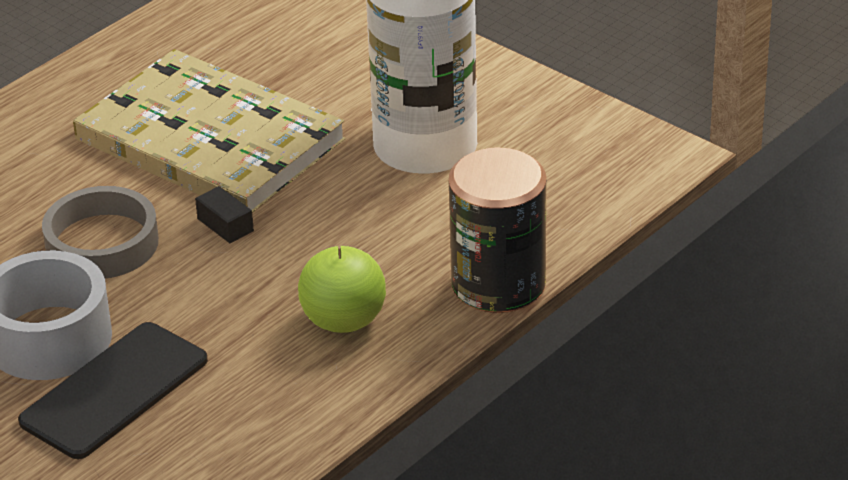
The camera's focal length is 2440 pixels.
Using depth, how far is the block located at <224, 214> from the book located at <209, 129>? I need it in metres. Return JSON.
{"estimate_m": 0.12}

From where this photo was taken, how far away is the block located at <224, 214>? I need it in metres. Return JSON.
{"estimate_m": 1.96}

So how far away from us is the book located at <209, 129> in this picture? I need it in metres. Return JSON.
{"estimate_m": 2.05}

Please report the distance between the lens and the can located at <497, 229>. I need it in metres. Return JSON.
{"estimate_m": 1.83}

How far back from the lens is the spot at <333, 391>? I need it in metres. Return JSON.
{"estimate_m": 1.82}

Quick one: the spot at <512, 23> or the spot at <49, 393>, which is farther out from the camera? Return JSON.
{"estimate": "spot at <512, 23>"}

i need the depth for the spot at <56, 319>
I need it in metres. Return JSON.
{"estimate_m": 1.90}

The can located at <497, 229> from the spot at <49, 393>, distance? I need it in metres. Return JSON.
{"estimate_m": 0.36}

